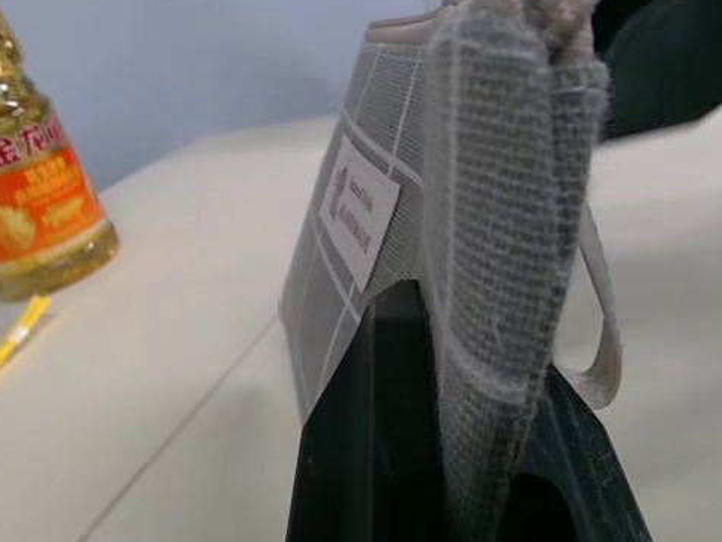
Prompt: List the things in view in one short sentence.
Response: In view are a grey checked fabric item with a strap, a bottle, a small yellow object, a pale tabletop and dark gripper parts.

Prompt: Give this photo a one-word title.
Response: Grasp

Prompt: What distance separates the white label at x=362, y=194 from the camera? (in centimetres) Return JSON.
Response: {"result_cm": 14.2}

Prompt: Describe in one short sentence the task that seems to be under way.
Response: The gripper seems to be grasping or handling a grey fabric item.

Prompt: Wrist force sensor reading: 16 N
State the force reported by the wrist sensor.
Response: 16 N

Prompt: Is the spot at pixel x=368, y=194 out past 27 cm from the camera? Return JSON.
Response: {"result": false}

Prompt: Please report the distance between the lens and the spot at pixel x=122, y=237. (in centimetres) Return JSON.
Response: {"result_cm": 51.6}

